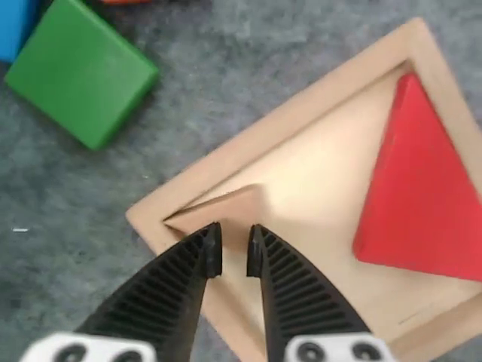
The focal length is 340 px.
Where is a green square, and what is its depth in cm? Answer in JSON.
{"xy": [79, 72], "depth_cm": 11.4}
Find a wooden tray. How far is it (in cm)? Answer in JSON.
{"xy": [301, 115], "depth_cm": 12.3}
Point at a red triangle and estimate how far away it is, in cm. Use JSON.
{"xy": [422, 189], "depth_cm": 12.9}
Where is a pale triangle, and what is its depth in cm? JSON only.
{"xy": [227, 207], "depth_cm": 13.4}
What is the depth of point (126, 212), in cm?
13.6
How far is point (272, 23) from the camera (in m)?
0.12
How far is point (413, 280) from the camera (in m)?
0.15
